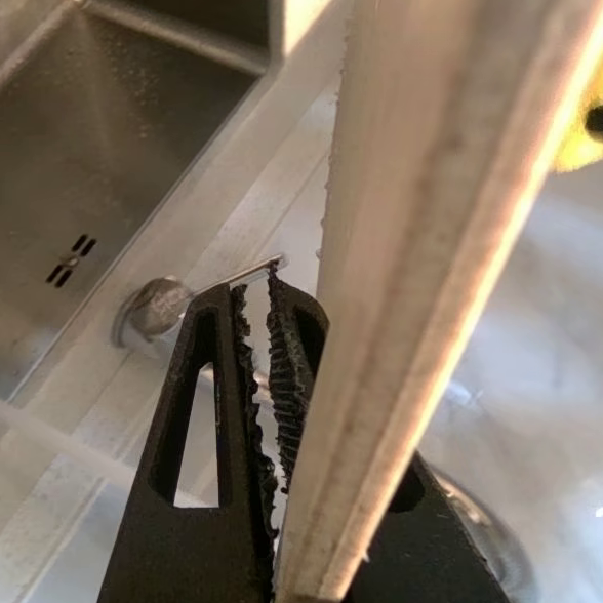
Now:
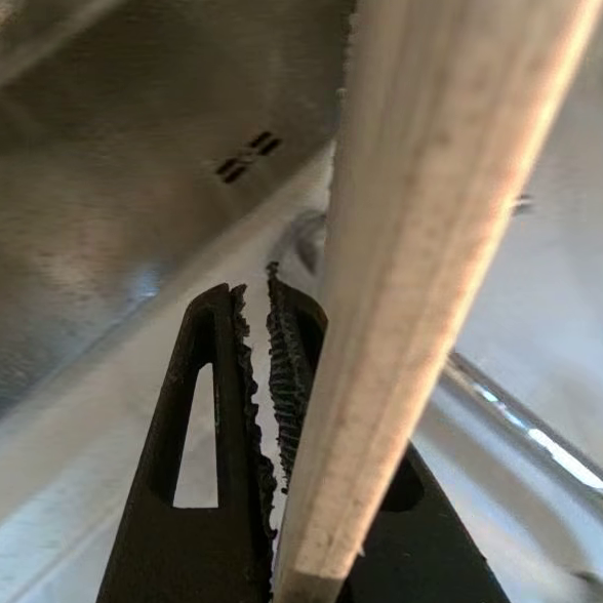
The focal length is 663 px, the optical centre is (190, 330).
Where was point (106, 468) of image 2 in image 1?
[16, 549]
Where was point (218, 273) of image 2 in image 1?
[67, 364]
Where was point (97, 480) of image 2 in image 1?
[12, 562]
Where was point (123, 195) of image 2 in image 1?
out of view
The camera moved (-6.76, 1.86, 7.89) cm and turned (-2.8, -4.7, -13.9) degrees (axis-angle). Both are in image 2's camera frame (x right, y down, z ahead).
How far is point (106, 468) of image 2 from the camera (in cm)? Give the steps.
In image 1: (16, 549)
Lens distortion: small
With the camera's turn undone = (16, 549) rotated by (2.8, 4.7, 13.9) degrees = (33, 470)
Shift in x = 33 - 106 = -73 px
Pixels from centre = 33 - 190 = -157 px
Depth = (focal length * move right - pixels from centre * move ahead) / shift = (663 * (-6.76) - (-157) * 7.89) / (-73) = (-4481.88 - (-1238.73)) / (-73) = -3243.15 / (-73) = 44.4 cm
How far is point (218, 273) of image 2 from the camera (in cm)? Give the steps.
In image 1: (67, 364)
Lens distortion: small
With the camera's turn undone = (67, 364) rotated by (2.8, 4.7, 13.9) degrees = (121, 308)
Shift in x = 121 - 218 = -97 px
Pixels from centre = 121 - 190 = -69 px
Depth = (focal length * move right - pixels from centre * move ahead) / shift = (663 * (-6.76) - (-69) * 7.89) / (-97) = (-4481.88 - (-544.41)) / (-97) = -3937.47 / (-97) = 40.6 cm
